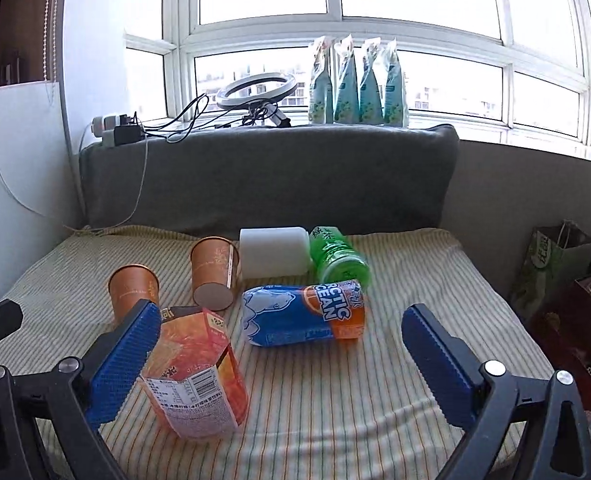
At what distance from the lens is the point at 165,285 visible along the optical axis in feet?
1.367

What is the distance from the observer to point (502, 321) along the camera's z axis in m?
0.294

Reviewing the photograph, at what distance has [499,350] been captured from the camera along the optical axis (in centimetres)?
25.7

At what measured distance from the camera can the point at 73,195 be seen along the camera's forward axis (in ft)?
1.965

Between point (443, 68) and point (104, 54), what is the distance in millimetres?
1388

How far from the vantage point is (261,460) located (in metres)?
0.185

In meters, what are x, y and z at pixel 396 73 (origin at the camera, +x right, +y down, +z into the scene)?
(0.250, -0.394, 0.597)

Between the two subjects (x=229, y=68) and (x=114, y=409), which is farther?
(x=229, y=68)

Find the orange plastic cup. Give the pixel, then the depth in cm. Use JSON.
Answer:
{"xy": [214, 267], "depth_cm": 35.9}

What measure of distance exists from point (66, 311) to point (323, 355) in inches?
14.65

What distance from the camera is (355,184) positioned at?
54.8 centimetres

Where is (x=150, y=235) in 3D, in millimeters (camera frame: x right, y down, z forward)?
(-310, -7, 577)

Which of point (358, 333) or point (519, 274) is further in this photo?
point (519, 274)

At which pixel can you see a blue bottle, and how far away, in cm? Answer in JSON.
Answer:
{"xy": [303, 316], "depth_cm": 28.4}

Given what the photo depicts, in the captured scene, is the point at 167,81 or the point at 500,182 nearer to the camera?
the point at 500,182

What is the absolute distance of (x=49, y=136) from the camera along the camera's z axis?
0.483 meters

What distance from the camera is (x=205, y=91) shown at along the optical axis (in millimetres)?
1213

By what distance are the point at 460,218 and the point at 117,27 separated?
3.629 ft

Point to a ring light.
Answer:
(263, 91)

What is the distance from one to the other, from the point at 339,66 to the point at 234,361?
67.3 cm
